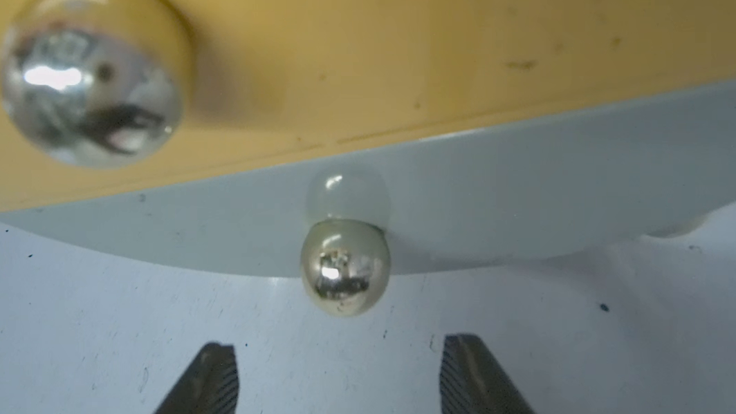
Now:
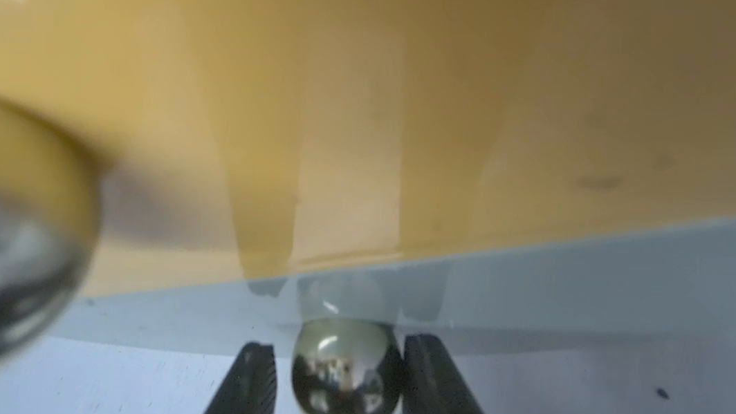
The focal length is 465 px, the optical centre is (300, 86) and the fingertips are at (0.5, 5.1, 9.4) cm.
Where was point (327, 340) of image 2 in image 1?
[330, 238]
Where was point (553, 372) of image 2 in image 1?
[514, 290]
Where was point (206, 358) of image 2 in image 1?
[220, 282]
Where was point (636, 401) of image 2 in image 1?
[584, 315]
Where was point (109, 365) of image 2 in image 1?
[126, 298]
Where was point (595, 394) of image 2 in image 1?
[550, 309]
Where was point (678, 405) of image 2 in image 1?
[617, 319]
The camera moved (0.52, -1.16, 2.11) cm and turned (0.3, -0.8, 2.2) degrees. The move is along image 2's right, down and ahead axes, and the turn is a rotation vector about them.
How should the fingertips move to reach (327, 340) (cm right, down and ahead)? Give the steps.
Match in image 1: (330, 238)
Lens distortion: small
Corrected for the turn = (330, 238) rotated by (-0.3, 0.8, -2.2) degrees = (342, 239)
Disparity in y = 239 − 340 = -101 px
Pixels from centre = 239 − 86 = 153 px
Depth = (focal length × move down − pixels from centre × move ahead) ÷ disparity = (465 × (-1.16) − 153 × 2.11) ÷ (-101) = (-539.4 − 322.83) ÷ (-101) = -862.23 ÷ (-101) = 8.5 cm
Right of the camera ≈ 0.5 cm
Down from the camera ≈ 4.4 cm
Offset = (right, down, depth) − fingertips = (0.5, 4.4, 8.5) − (0.5, 5.1, 9.4) = (0.0, -0.7, -0.9) cm
If I closed now, would that point be between the fingertips? maybe
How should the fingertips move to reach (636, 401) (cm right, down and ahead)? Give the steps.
Match in image 1: (584, 315)
Lens distortion: small
Corrected for the turn = (584, 315) rotated by (-0.3, 0.8, -2.2) degrees = (602, 309)
Disparity in y = 309 − 401 = -92 px
Pixels from centre = 309 − 86 = 223 px
Depth = (focal length × move down − pixels from centre × move ahead) ÷ disparity = (465 × (-1.16) − 223 × 2.11) ÷ (-92) = (-539.4 − 470.53) ÷ (-92) = -1009.93 ÷ (-92) = 11.0 cm
Right of the camera ≈ 7.9 cm
Down from the camera ≈ 7.0 cm
Offset = (right, down, depth) − fingertips = (7.9, 7.0, 11.0) − (0.5, 5.1, 9.4) = (7.4, 1.9, 1.6) cm
If I closed now, would that point be between the fingertips? no
